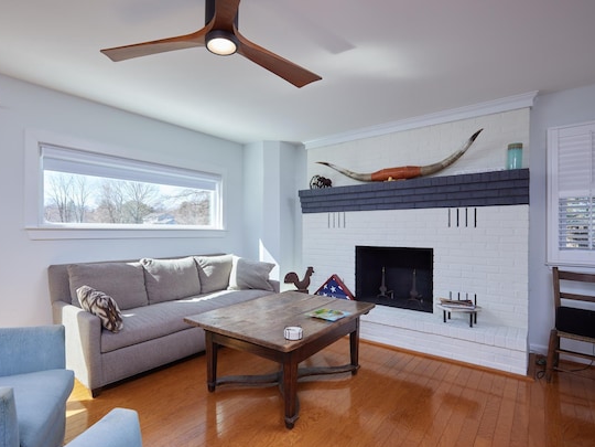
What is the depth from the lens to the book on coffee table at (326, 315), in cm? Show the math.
Opposite edges: (310, 312), (346, 317)
Real size across the view ~ 27.7 cm
Size in the image = sqrt((346 - 310)**2 + (317 - 312)**2) = 36 px
Focal length ~ 330 px
Distance = focal length * real size / size in the image = 330 * 27.7 / 36 = 253.9 cm
